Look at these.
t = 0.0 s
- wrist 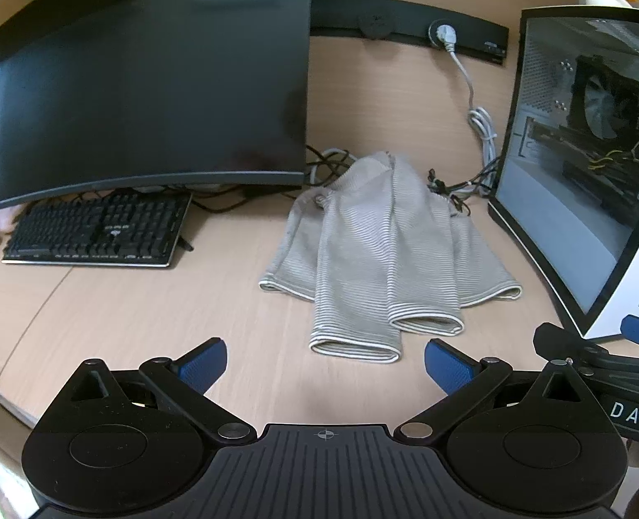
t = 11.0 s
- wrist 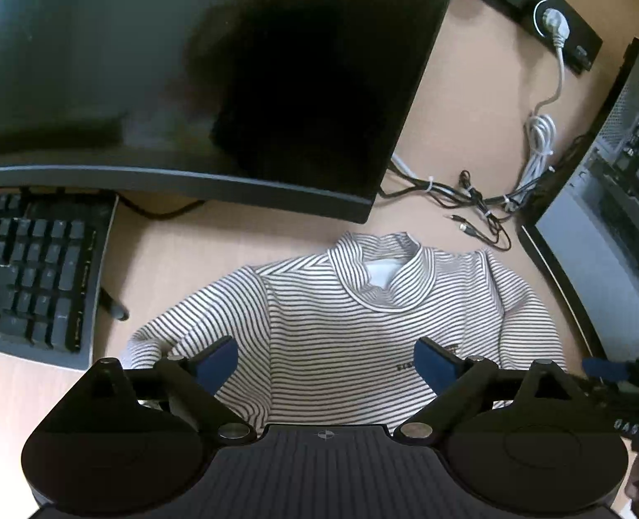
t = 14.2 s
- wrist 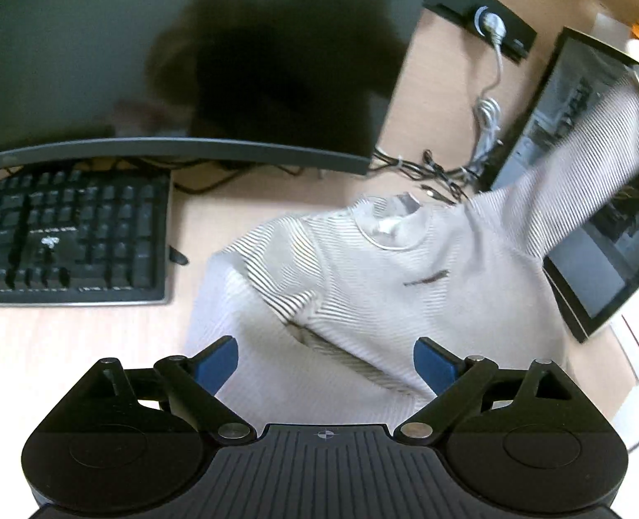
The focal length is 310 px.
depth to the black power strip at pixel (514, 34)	36cm.
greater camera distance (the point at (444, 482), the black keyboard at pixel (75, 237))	The black keyboard at pixel (75, 237).
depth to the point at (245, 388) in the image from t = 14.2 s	20cm.
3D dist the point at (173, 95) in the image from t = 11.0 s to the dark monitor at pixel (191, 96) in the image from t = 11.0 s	1cm.
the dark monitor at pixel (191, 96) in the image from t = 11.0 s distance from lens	13cm.
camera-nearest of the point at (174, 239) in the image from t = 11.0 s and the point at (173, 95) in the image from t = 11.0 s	The point at (173, 95) in the image from t = 11.0 s.
